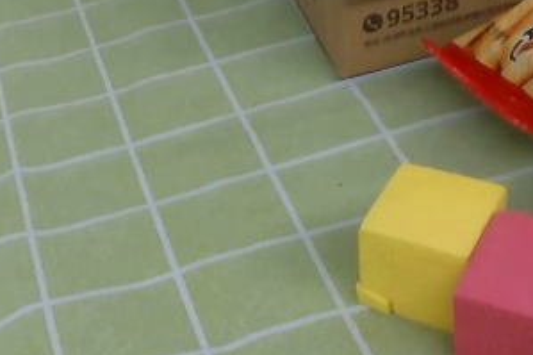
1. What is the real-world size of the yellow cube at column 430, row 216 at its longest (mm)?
About 49 mm.
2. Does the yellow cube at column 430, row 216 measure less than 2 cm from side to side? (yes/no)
No.
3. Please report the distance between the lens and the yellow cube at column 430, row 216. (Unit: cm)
About 34.0 cm.
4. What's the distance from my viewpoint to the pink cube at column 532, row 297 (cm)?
About 31.0 cm.
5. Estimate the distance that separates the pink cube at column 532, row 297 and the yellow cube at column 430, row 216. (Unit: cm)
About 4.3 cm.
